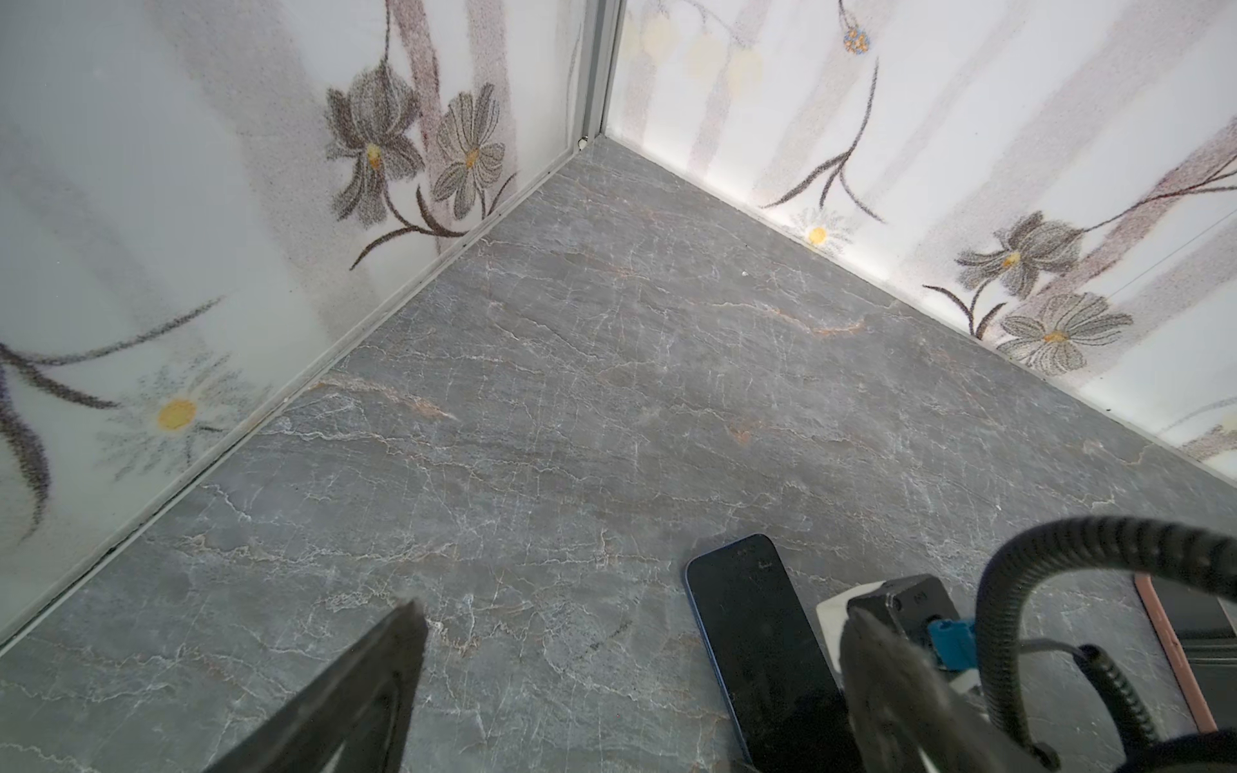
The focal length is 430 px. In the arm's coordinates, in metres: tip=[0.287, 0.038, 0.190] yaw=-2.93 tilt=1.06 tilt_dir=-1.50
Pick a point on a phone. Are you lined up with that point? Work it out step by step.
Phone: pixel (779, 688)
Going straight down, the gripper lands at: (547, 663)
Error right in the picture ≈ 0.140 m
Error up in the picture ≈ -0.012 m
Picture right, in the arm's axes = (cos(yaw), sin(yaw)) = (cos(-2.93), sin(-2.93)) = (-0.978, -0.210)
Picture up, in the arm's axes = (-sin(yaw), cos(yaw)) = (0.210, -0.978)
Move = error right × picture right + error up × picture up = 0.140 × (-0.978, -0.210) + (-0.012) × (0.210, -0.978) = (-0.139, -0.018) m
Goal = tip + move = (0.287, 0.038) + (-0.139, -0.018) = (0.148, 0.020) m
Length of the move = √((-0.139)² + (-0.018)²) = 0.140 m
Lined up (within 0.02 m)? 0.140 ≥ 0.02, so no
